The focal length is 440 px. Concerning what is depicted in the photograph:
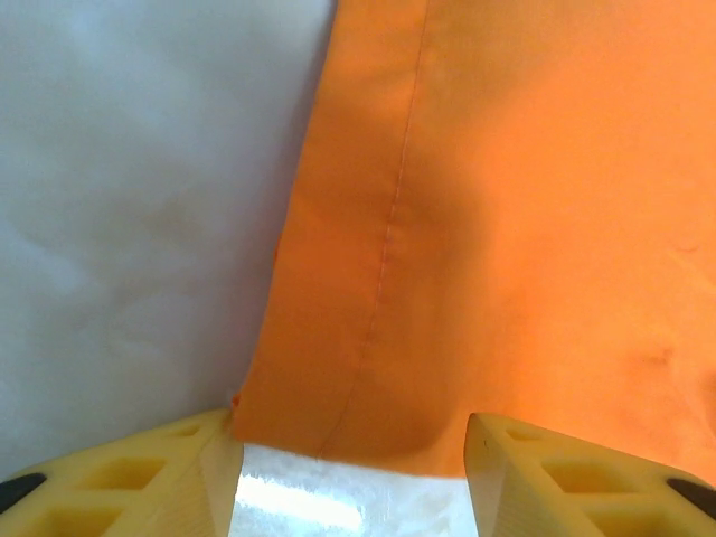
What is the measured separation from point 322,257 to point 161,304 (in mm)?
34

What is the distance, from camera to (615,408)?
14.2cm

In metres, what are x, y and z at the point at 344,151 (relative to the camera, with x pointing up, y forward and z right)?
(0.027, 0.097, -0.001)

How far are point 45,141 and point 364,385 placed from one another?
0.078 m

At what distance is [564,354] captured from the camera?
0.131 metres

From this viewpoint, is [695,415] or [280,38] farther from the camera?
[695,415]

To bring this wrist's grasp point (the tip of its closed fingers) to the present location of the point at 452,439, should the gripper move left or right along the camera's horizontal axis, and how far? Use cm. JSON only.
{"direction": "right", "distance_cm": 2.5}

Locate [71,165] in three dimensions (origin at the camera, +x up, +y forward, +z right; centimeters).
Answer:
(1.9, 7.7, -5.0)

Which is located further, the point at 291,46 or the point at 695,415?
the point at 695,415

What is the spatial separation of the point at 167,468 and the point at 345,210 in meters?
0.060

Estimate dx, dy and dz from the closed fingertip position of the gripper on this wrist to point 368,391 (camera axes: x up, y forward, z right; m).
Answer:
(0.007, 0.006, 0.003)

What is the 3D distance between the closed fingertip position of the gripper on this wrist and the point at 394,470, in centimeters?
2.1

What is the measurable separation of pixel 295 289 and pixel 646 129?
12.2cm

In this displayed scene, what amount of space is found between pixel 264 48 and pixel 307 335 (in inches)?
2.36

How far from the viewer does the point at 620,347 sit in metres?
0.139

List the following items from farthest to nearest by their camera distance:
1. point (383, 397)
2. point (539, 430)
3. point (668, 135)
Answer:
point (668, 135) → point (383, 397) → point (539, 430)

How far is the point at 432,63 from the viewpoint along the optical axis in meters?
0.103

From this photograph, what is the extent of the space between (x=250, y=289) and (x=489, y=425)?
0.179ft

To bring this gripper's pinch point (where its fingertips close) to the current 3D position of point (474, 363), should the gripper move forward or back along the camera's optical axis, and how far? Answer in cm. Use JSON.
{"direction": "forward", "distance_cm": 2.0}

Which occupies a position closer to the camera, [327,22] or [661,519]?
[661,519]

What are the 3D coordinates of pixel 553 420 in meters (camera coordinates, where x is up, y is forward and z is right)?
(-0.044, 0.131, 0.061)

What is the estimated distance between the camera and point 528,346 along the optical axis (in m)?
0.124

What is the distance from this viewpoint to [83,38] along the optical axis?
0.076m

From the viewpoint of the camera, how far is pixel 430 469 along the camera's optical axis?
0.359ft

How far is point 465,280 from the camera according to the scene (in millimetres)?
110

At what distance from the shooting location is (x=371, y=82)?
0.321 feet

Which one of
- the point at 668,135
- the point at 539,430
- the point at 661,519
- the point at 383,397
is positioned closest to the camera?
the point at 661,519
